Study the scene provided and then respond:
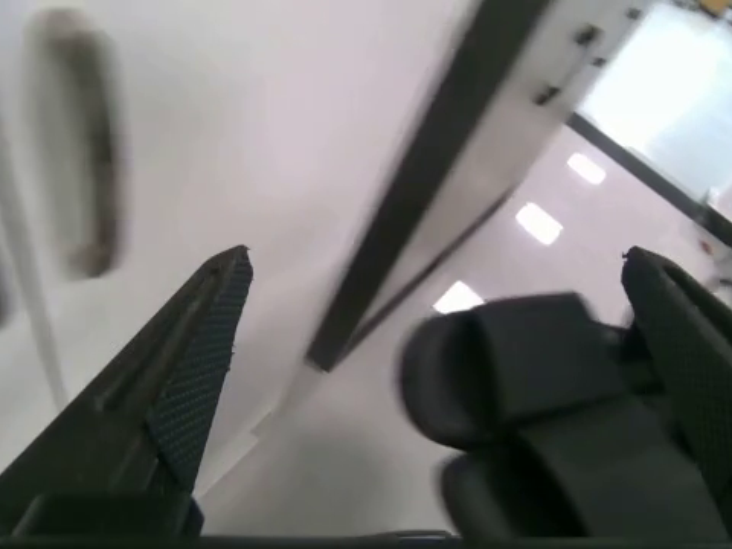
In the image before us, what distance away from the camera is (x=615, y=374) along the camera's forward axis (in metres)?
0.28

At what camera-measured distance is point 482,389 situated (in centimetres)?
29.2

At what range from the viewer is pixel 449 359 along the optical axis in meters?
0.29

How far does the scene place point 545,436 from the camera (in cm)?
26.2

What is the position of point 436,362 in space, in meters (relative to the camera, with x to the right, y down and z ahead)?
(0.042, 0.052, 0.291)

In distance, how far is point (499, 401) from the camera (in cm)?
27.3

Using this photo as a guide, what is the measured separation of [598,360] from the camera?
0.29 metres

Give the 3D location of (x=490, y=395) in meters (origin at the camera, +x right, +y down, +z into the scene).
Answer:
(0.073, 0.071, 0.286)

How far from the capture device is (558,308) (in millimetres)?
303

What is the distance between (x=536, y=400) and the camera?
0.27 metres

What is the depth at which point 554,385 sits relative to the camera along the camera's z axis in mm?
277
